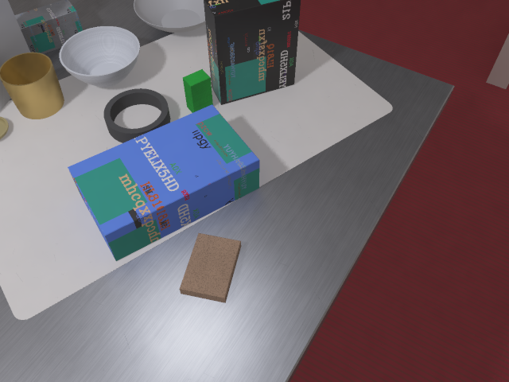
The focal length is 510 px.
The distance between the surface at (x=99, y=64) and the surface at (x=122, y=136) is 18.2 centimeters.
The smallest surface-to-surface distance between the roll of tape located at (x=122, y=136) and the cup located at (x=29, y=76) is 7.9 centimeters.
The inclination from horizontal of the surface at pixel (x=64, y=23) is 90°.
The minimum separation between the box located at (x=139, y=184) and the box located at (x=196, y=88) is 5.0 centimeters.
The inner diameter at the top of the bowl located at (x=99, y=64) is 11.7 centimeters.
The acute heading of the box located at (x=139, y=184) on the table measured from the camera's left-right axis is 33°.
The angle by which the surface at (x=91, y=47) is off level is 56°.
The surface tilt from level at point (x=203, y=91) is 90°.
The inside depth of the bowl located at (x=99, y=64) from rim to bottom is 4.8 centimeters.
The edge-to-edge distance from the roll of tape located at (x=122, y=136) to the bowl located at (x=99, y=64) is 2.2 centimeters.
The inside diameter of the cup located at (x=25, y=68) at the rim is 7.1 centimeters.
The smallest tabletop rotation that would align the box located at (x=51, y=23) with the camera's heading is 58°.
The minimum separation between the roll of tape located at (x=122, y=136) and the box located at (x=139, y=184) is 3.7 centimeters.
